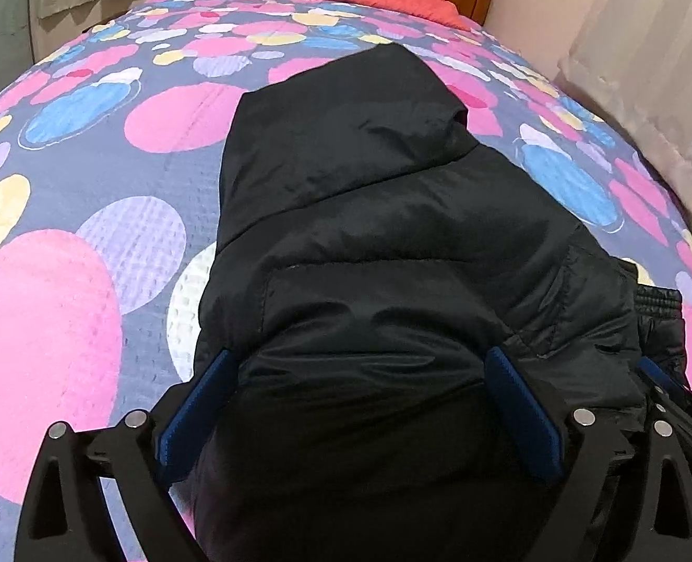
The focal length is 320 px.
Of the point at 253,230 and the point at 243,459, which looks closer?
the point at 243,459

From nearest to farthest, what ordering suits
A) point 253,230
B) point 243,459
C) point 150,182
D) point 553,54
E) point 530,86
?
point 243,459
point 253,230
point 150,182
point 530,86
point 553,54

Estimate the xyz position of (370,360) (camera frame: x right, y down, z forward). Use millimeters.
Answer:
(8, 25, 100)

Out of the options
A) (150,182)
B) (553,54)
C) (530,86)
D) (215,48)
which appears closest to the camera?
(150,182)

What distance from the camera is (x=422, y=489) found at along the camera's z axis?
0.081m

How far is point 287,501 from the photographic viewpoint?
0.078 metres

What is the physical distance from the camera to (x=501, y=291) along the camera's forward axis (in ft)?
0.372

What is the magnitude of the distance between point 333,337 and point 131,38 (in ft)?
2.301

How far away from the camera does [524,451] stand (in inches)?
2.73

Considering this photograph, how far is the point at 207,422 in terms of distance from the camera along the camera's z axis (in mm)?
84

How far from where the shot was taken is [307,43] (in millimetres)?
399

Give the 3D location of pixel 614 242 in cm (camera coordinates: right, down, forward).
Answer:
(27.6, -3.6, 24.6)

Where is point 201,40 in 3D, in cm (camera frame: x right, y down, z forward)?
(-24.1, -38.2, 37.4)

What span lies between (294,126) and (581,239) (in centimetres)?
13.8

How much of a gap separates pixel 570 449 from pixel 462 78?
528 mm

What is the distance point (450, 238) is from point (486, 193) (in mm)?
23

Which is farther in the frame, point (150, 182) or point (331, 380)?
point (150, 182)

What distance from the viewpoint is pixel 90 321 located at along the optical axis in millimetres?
131

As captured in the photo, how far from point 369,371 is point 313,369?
0.018 meters

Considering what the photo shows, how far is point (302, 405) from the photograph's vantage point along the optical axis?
0.097m

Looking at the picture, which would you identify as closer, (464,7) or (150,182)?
(150,182)

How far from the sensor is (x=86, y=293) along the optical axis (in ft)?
0.454

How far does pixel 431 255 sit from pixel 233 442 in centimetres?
9.5
